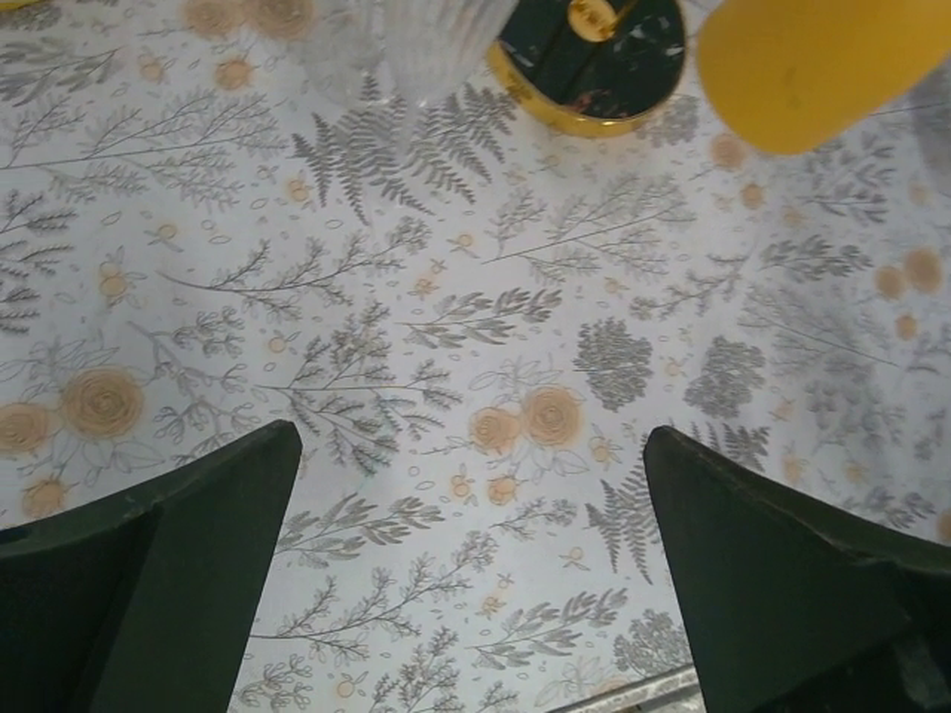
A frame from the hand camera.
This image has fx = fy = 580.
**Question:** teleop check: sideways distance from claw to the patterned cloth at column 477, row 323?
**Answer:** From here, 0.3 centimetres right.

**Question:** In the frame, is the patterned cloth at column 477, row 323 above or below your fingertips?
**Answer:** In the frame, the patterned cloth at column 477, row 323 is above the fingertips.

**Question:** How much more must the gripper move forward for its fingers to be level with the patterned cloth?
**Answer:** The patterned cloth is 17.8 centimetres ahead.

